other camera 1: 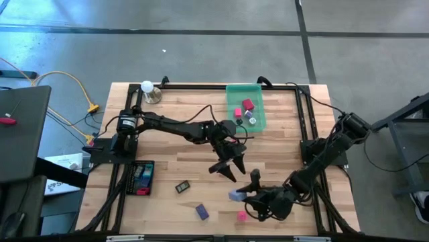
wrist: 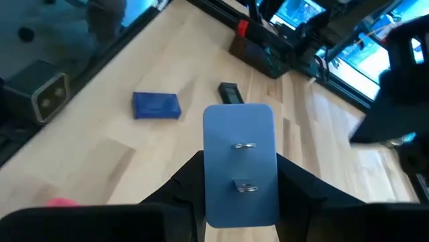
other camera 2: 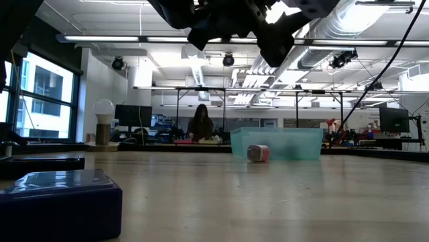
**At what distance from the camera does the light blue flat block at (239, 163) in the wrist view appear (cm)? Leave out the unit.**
8.2

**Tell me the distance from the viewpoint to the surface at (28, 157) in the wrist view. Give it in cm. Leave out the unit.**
20.6

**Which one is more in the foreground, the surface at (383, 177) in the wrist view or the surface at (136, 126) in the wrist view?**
surface at (136, 126) in the wrist view

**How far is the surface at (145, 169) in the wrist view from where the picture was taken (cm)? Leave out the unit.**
25.3

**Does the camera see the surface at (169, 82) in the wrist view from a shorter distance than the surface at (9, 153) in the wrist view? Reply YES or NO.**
NO

